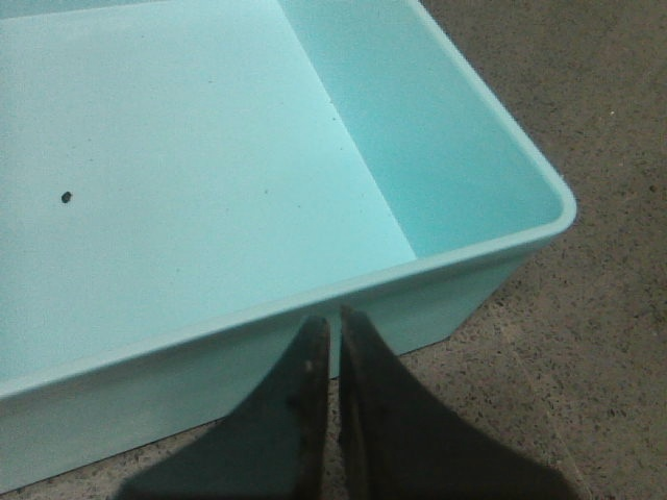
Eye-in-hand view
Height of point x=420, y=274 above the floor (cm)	10.0
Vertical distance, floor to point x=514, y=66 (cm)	0.0
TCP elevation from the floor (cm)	11.3
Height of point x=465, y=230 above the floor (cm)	5.5
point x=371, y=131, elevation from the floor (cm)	2.8
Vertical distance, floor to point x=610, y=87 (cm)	0.0
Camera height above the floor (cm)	22.7
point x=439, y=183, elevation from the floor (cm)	5.7
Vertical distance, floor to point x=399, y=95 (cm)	6.7
